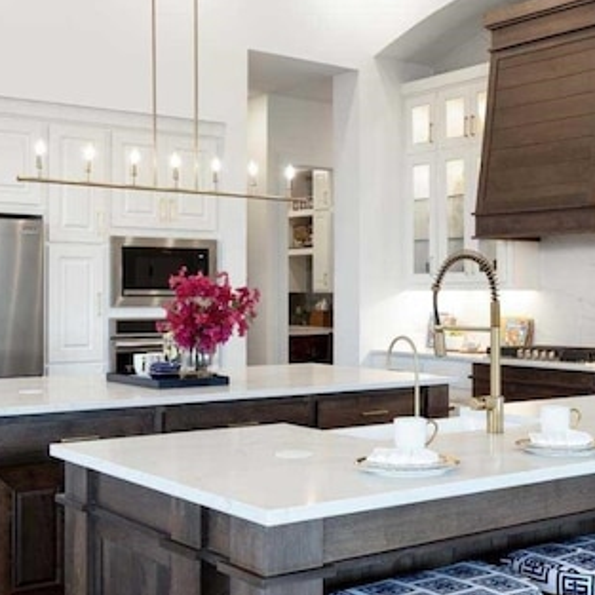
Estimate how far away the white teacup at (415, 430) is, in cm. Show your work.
Edge pixels: (392, 432), (437, 432)
True span ≈ 10.0 cm
Span in pixels = 437 − 392 = 45 px
Focal length ≈ 1010 px
Depth = focal length × true span / span in pixels = 1010 × 10.0 / 45 = 224.4 cm
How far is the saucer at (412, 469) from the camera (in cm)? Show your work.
Edge pixels: (357, 466), (458, 466)
True span ≈ 21.8 cm
Span in pixels = 458 − 357 = 101 px
Depth = focal length × true span / span in pixels = 1010 × 21.8 / 101 = 218.0 cm
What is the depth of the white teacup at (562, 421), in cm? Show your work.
Edge pixels: (538, 419), (580, 419)
True span ≈ 10.5 cm
Span in pixels = 580 − 538 = 42 px
Depth = focal length × true span / span in pixels = 1010 × 10.5 / 42 = 252.5 cm
